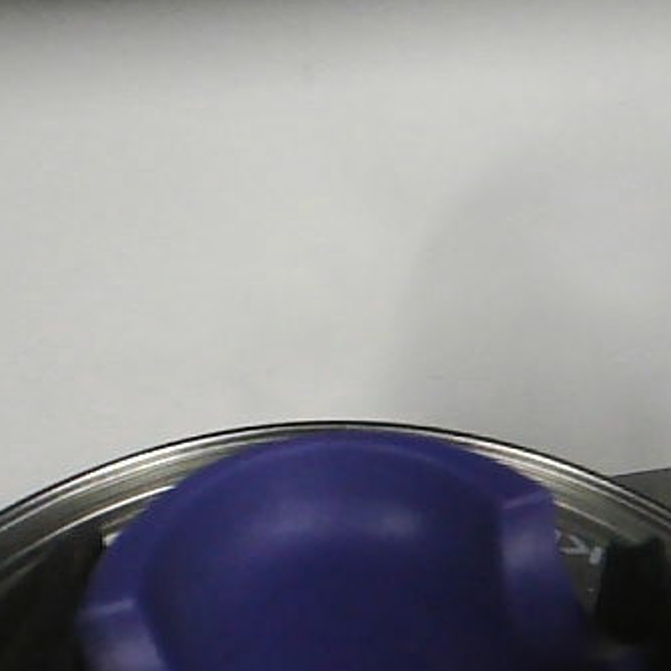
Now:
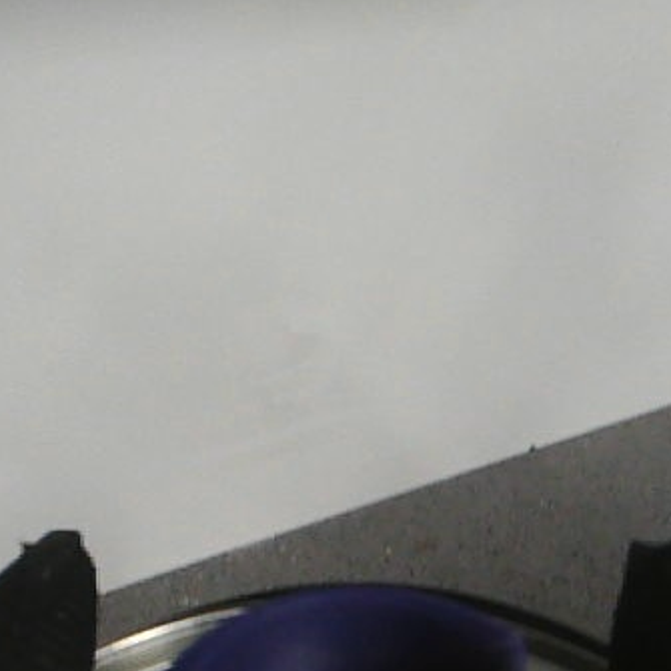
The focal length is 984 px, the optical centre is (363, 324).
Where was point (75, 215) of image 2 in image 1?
out of view
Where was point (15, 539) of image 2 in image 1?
[612, 426]
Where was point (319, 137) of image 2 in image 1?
out of view
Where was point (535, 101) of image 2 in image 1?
out of view
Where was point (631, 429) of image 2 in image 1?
out of view
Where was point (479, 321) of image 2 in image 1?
out of view
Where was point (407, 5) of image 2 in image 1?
out of view
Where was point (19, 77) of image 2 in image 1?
out of view
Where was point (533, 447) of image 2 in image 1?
out of view
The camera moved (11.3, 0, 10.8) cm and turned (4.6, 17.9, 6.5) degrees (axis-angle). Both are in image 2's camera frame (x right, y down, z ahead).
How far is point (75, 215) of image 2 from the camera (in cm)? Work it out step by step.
Same point in image 1: out of view, so can't triangulate
Estimated depth ~ 35.0 cm
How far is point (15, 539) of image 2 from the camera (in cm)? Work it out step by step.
Same point in image 1: (612, 426)
Lens distortion: small
Without the rotation = (612, 426) rotated by (-4.6, -17.9, -6.5) degrees = (315, 492)
Disparity in x = 315 - 15 = 300 px
Pixels from centre = 315 - 363 = -48 px
Depth = (focal length * move right - pixels from centre * move ahead) / disparity = (984 * 11.3 - (-48) * 10.8) / 300 = (11119.2 - (-518.4)) / 300 = 11637.6 / 300 = 38.8 cm
